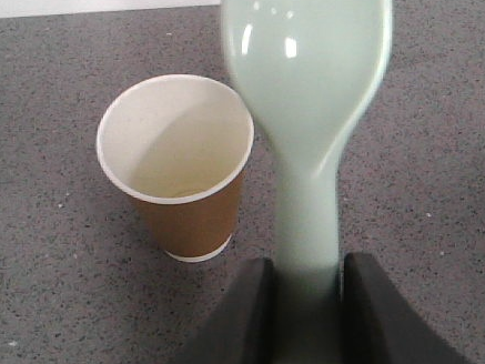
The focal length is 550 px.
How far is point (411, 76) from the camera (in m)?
0.524
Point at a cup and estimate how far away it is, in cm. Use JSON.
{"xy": [175, 134], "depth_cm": 36.5}
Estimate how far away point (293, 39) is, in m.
0.118
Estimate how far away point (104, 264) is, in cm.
39.6
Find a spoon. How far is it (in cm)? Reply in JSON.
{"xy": [306, 3], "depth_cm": 11.8}
